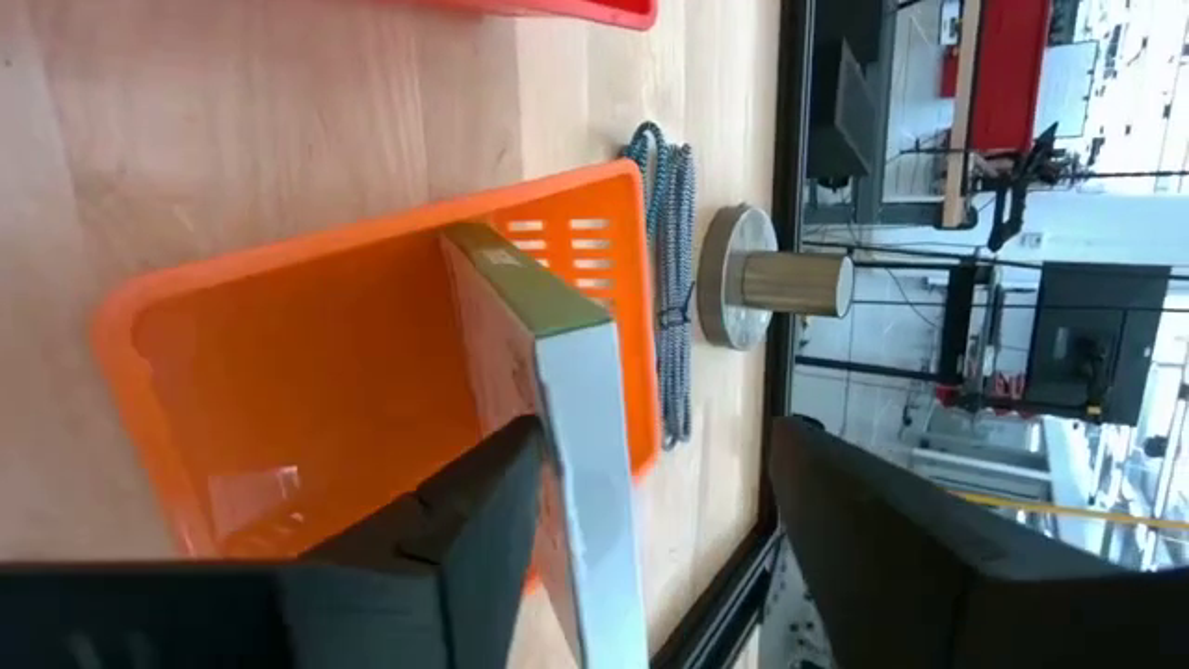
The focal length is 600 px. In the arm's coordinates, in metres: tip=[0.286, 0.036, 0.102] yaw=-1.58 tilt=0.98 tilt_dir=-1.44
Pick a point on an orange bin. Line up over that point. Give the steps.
Orange bin: at (318, 354)
Spot straight below the gripper: (303, 348)
Offset right in the image ≈ 0.004 m
Offset up in the image ≈ -0.003 m
Image right, in the arm's axes = (cos(yaw), sin(yaw)) = (cos(-1.58), sin(-1.58)) = (-0.009, -1.000)
Image up, in the arm's axes = (-sin(yaw), cos(yaw)) = (1.000, -0.009)
Move = offset right · image right + offset up · image up = 0.004 · (-0.009, -1.000) + (-0.003) · (1.000, -0.009) = (-0.003, -0.004) m
New position = tip + move = (0.286, 0.036) + (-0.003, -0.004) = (0.283, 0.032) m
Length of the move = √((-0.003)² + (-0.004)²) = 0.005 m
Already lined up (within 0.02 m)? 0.005 < 0.02, so yes
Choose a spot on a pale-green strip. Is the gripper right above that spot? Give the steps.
Pale-green strip: at (565, 409)
Spot straight below the gripper: (303, 348)
Offset right in the image ≈ -0.014 m (measured parallel to the ground, though from here the point appears right of the landing spot)
Offset up in the image ≈ 0.008 m (measured parallel to the ground, though from here the point appears below the landing spot)
Image right, in the arm's axes = (cos(yaw), sin(yaw)) = (cos(-1.58), sin(-1.58)) = (-0.009, -1.000)
Image up, in the arm's axes = (-sin(yaw), cos(yaw)) = (1.000, -0.009)
Move = offset right · image right + offset up · image up = -0.014 · (-0.009, -1.000) + 0.008 · (1.000, -0.009) = (0.008, 0.014) m
New position = tip + move = (0.286, 0.036) + (0.008, 0.014) = (0.294, 0.050) m
Length of the move = √(0.008² + 0.014²) = 0.016 m
Lined up (within 0.02 m)? 0.016 < 0.02, so yes
